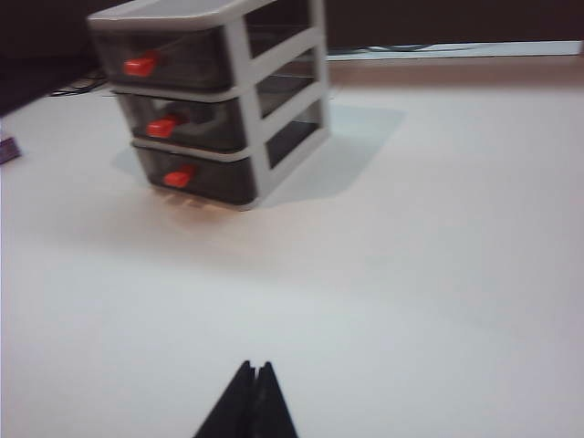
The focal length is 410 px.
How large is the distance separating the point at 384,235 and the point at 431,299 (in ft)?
0.223

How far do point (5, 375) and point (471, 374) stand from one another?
0.274 metres

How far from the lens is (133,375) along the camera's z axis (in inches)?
9.60

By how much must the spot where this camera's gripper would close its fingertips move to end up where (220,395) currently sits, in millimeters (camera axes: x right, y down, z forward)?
(-33, 59, 130)

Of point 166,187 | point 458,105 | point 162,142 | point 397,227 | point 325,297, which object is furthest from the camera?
point 458,105

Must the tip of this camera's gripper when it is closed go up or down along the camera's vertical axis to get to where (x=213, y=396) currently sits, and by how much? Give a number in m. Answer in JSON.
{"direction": "down", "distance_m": 0.060}

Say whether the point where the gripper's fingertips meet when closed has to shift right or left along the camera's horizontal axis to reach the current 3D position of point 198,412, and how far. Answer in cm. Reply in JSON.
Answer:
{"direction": "left", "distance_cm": 4.3}

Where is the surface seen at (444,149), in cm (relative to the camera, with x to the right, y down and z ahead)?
(14.4, -6.7, 40.7)

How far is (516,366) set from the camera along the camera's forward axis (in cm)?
22.0

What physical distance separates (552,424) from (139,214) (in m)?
0.339

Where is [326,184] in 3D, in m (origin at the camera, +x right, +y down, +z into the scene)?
(0.027, -0.030, 0.383)

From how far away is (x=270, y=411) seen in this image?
0.081 meters

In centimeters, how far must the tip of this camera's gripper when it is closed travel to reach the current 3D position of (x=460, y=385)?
16.0

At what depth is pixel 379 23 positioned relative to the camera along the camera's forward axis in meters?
0.600

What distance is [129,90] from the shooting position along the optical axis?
1.088 ft

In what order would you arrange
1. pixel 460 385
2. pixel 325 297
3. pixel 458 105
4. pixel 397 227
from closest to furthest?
pixel 460 385 → pixel 325 297 → pixel 397 227 → pixel 458 105

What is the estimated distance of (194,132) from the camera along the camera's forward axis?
330 millimetres

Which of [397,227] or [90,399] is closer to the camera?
[90,399]

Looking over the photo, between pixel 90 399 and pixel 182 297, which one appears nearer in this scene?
pixel 90 399

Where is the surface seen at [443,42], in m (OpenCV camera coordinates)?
(0.206, -0.248, 0.590)

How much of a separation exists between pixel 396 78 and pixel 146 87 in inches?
14.44

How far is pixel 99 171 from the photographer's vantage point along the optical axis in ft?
1.510

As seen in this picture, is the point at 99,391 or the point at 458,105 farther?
the point at 458,105

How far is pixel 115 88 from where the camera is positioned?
0.337m

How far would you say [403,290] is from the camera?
0.271 metres

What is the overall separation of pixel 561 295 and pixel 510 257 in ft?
0.129

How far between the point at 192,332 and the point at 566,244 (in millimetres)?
258
